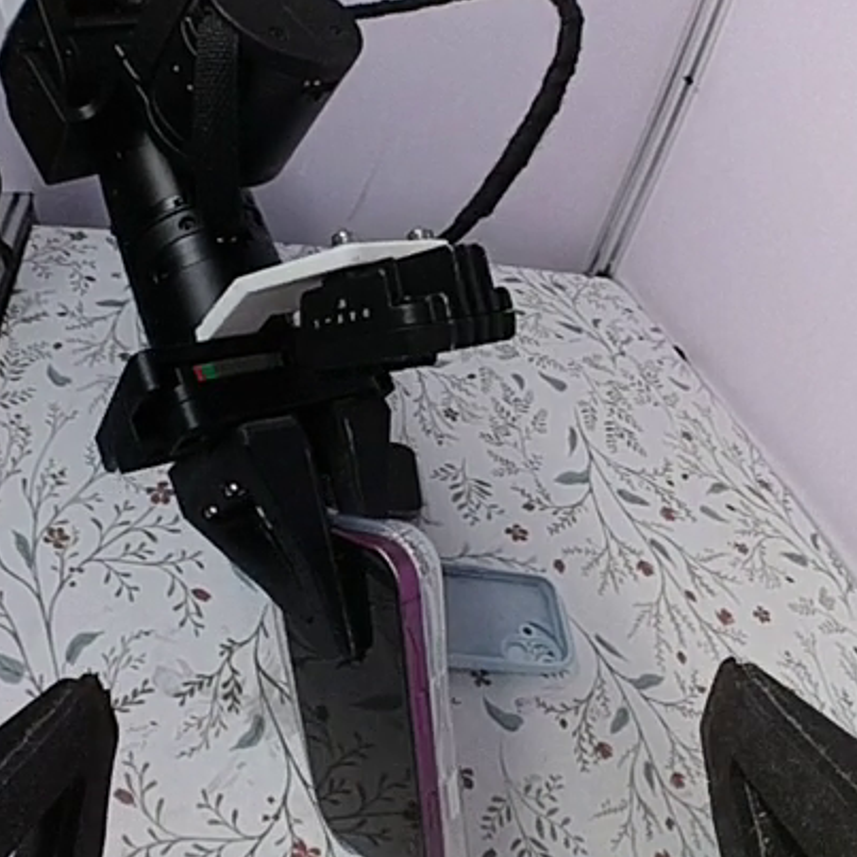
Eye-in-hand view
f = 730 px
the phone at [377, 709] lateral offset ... Left 0.7 cm.
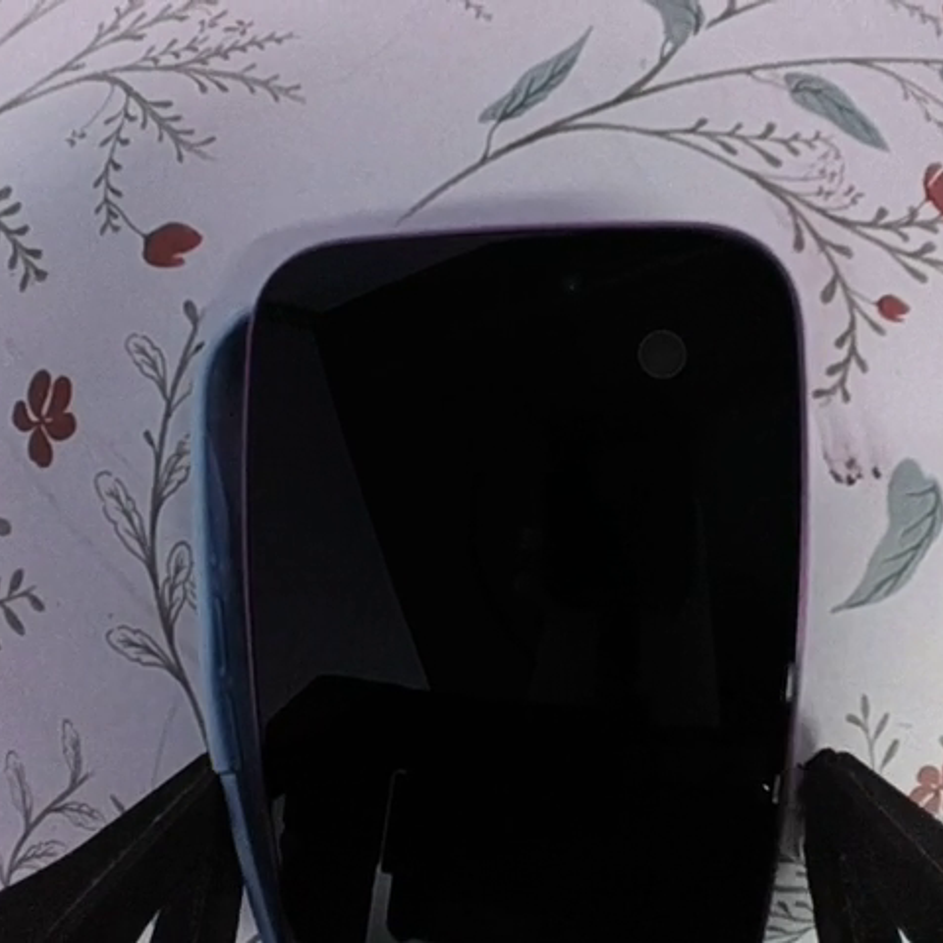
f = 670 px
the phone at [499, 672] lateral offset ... Left 0.4 cm.
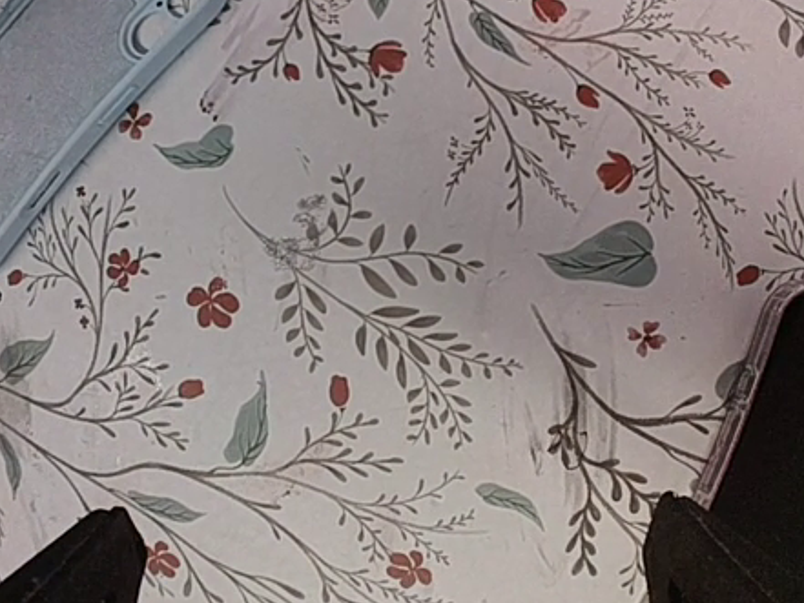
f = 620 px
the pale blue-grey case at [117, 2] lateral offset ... Left 9.5 cm.
